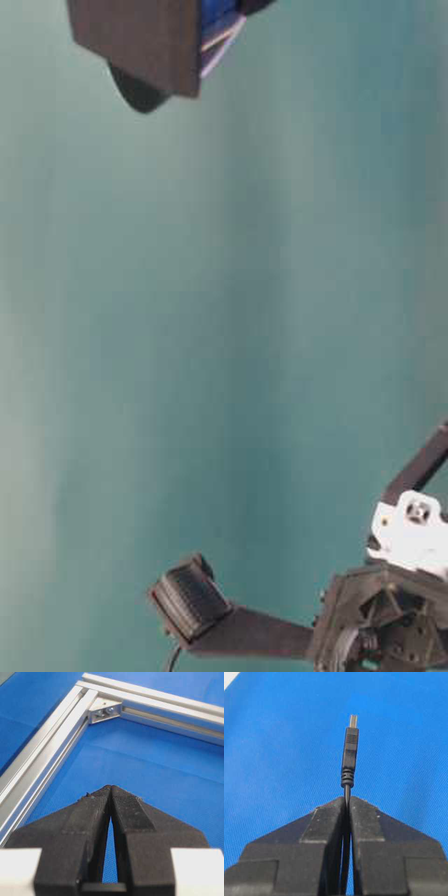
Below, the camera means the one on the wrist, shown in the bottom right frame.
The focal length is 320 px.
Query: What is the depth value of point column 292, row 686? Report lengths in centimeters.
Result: approximately 31 centimeters
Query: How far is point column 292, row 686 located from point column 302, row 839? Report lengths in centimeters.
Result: approximately 25 centimeters
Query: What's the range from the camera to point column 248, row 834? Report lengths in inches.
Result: approximately 9 inches
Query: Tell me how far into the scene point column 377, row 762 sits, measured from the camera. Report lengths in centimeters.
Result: approximately 26 centimeters
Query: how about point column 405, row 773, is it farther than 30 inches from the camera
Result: no
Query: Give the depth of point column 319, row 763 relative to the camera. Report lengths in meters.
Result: approximately 0.26 meters
